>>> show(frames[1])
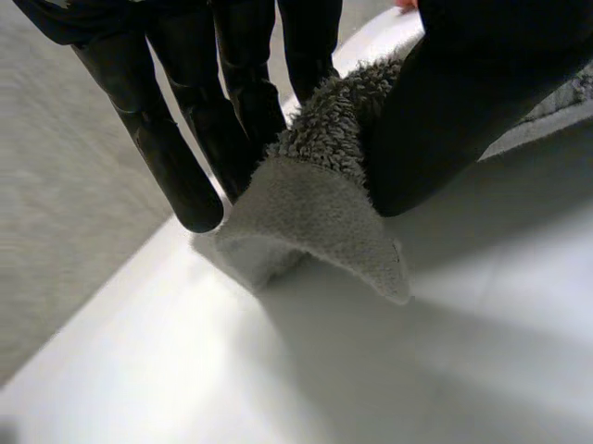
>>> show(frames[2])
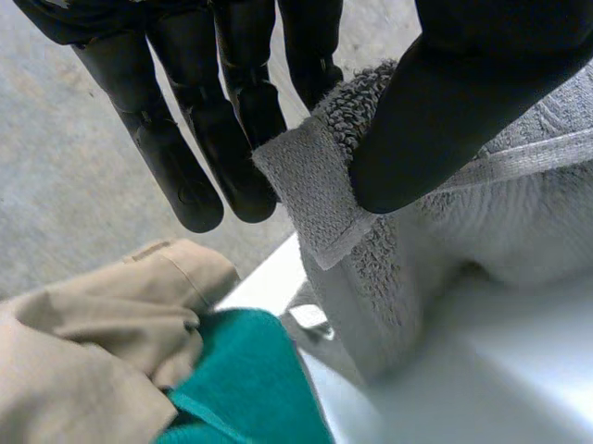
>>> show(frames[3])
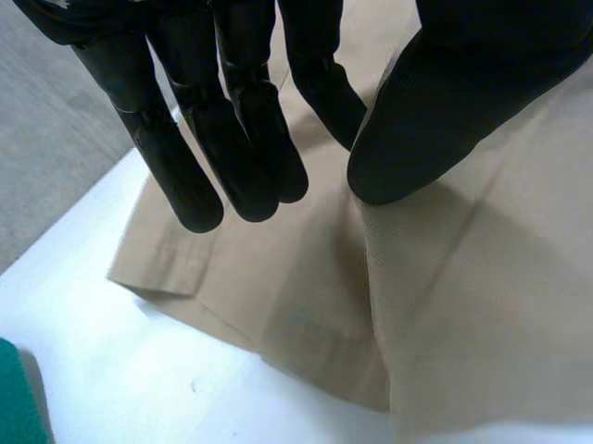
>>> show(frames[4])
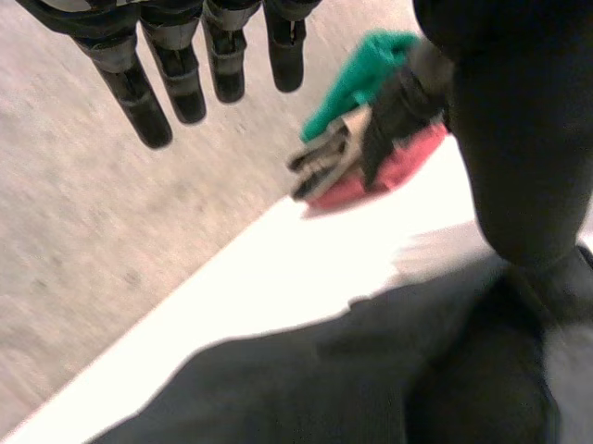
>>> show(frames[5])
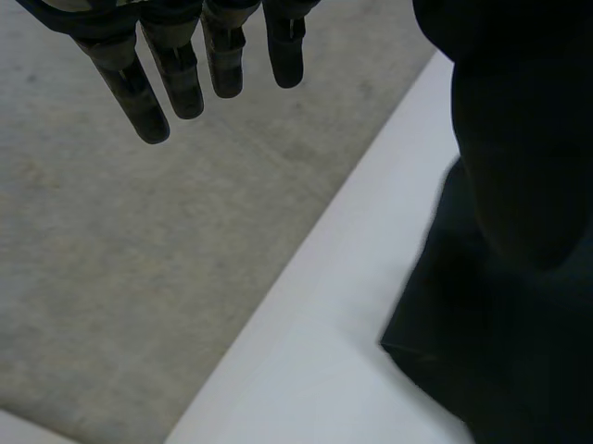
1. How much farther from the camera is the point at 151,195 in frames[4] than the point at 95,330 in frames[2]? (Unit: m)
0.493 m.
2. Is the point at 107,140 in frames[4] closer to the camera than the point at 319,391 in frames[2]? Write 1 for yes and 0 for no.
0
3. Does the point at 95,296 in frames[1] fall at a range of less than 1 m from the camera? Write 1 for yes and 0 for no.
1
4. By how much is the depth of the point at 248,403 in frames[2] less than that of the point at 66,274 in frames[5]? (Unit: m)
0.355 m.
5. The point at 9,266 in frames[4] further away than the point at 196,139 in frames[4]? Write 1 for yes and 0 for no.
0
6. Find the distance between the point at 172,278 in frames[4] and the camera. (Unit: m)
0.707 m.
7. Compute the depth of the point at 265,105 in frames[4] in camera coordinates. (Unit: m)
0.973 m.
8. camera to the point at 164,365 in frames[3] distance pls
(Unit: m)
0.262 m.
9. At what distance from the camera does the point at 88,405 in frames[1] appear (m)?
0.285 m.
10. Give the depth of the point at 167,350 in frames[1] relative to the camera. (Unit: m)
0.270 m.
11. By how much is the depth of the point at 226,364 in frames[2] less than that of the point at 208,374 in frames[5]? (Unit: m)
0.405 m.
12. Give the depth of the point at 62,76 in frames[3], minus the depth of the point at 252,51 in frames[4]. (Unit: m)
-0.399 m.
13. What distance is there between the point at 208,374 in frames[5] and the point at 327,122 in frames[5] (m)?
0.496 m.
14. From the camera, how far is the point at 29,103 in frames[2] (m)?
0.522 m.
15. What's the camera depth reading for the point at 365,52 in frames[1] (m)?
0.600 m.
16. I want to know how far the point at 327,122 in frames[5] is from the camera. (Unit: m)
0.662 m.
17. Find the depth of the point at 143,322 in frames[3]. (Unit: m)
0.306 m.
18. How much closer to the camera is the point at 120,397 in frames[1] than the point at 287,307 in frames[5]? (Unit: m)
0.274 m.
